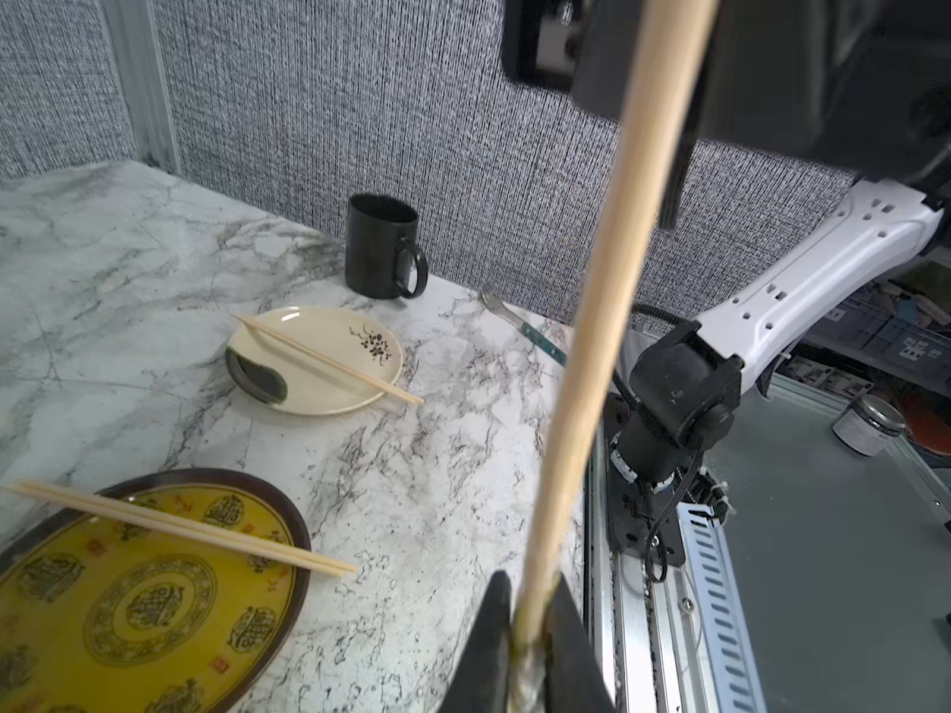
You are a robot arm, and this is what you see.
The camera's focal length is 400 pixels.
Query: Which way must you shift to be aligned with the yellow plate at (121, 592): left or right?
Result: Left, judging by the image.
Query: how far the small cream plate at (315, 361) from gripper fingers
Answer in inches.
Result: approx 13.7 inches
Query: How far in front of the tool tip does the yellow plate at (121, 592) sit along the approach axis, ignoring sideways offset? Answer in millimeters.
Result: 79 millimeters or so.
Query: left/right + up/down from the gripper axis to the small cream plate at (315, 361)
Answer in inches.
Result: You'd move 7.7 inches to the left and 3.2 inches down.
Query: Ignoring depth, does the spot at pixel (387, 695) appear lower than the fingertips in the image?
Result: Yes.
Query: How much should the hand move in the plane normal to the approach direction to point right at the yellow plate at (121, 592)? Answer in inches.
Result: The sideways and vertical offset from the gripper's axis to the yellow plate at (121, 592) is 8.5 inches to the left and 4.5 inches down.
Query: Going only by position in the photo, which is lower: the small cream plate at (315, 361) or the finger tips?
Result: The finger tips are lower in the photo.
